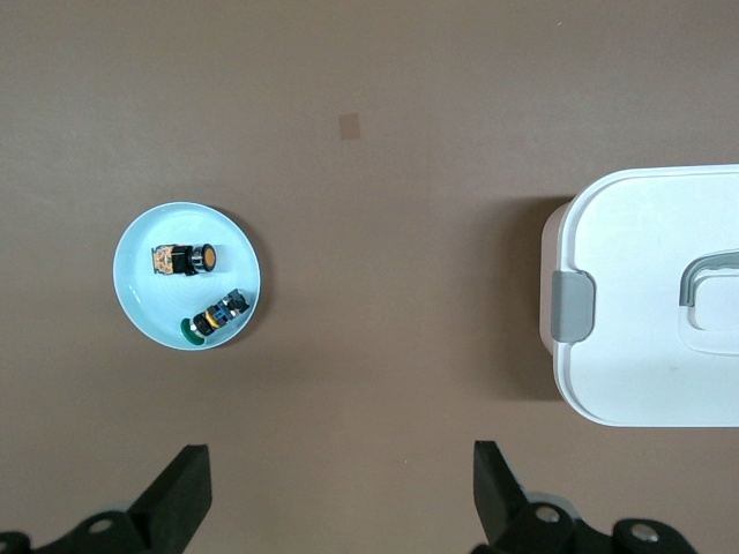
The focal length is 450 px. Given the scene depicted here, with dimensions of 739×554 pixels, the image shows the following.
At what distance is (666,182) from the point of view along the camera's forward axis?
1.242 ft

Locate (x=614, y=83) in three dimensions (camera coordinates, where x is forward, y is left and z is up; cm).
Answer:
(51.1, -27.9, 22.9)

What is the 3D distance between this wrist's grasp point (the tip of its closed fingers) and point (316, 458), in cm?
47.3

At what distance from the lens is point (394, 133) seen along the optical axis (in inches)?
20.94

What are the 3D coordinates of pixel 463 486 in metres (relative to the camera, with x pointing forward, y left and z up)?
(0.594, -0.121, -0.273)

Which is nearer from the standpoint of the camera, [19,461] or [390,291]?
[390,291]

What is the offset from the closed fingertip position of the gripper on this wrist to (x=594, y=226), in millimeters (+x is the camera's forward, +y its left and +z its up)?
(223, -203, 110)

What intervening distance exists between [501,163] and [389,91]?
15.7 centimetres

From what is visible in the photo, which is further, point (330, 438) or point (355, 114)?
point (330, 438)

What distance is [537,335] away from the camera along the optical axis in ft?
1.84

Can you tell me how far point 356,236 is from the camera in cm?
55.2

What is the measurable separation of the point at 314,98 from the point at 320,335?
290 mm

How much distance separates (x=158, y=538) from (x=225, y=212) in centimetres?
48.5

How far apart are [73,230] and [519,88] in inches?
22.81

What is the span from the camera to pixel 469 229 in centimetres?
54.4

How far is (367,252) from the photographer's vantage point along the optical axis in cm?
55.5

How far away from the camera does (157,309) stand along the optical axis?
575mm

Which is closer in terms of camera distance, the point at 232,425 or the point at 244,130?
the point at 244,130

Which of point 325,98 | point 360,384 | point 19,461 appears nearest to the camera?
point 325,98

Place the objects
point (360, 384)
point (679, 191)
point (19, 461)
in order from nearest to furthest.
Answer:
point (679, 191), point (360, 384), point (19, 461)

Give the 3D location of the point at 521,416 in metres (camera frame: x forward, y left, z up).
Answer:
(0.576, -0.192, -0.173)

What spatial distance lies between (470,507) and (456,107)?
0.51 meters

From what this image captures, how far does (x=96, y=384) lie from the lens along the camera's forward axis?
0.60 metres

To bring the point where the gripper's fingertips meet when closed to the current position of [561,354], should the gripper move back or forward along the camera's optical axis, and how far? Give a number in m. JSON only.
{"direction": "forward", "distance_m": 0.243}

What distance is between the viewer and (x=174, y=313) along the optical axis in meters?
0.57

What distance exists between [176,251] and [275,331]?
0.15 m

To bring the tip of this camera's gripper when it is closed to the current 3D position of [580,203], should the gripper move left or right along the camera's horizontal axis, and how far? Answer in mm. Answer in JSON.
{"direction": "right", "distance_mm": 192}
